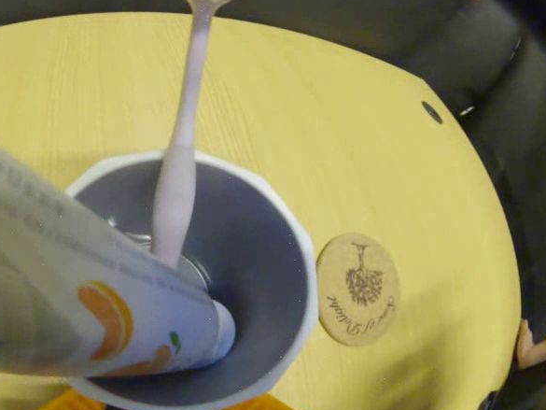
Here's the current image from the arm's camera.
In camera coordinates, the surface at (x=317, y=337) has a depth of 7.8 in.
The surface at (x=333, y=281) lies at roughly 8.7 in from the camera.
The picture puts the surface at (x=20, y=102) at a depth of 6.6 in.
The depth at the surface at (x=7, y=98) is 6.4 in.
In terms of distance to the camera, between the surface at (x=279, y=135) and the surface at (x=222, y=23) the larger belongs to the surface at (x=222, y=23).
Along the camera's viewing axis, the surface at (x=337, y=210) is 10.1 in out.
The straight-line distance between the surface at (x=222, y=23) and the surface at (x=20, y=102) is 11.1 in.
